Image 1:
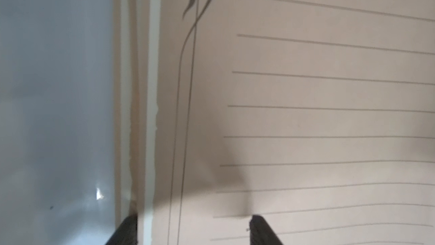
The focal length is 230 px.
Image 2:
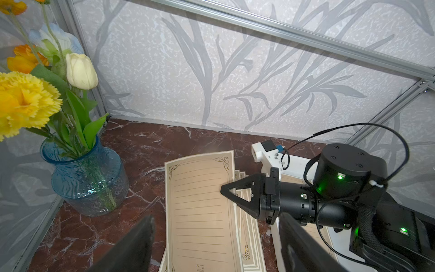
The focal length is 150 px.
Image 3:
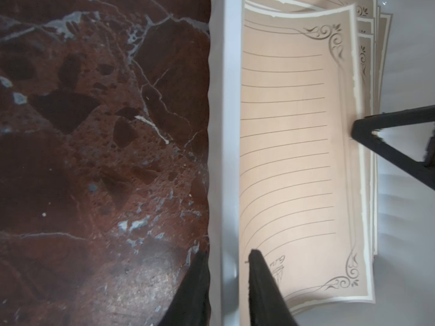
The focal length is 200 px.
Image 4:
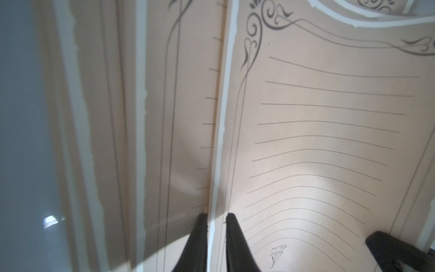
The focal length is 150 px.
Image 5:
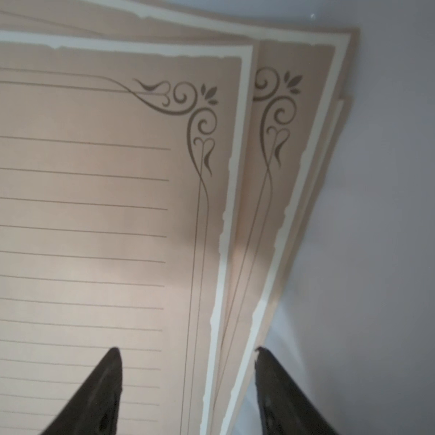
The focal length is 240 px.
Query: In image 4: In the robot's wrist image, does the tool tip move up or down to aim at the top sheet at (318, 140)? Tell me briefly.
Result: Up in the wrist-cam view.
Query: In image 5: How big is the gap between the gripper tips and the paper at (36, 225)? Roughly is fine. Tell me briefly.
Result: Around 85 millimetres, I'd say.
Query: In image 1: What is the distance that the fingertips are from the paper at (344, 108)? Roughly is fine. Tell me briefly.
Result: Looks like 76 millimetres.
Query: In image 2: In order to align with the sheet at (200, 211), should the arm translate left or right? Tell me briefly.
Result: The sheet at (200, 211)? left.
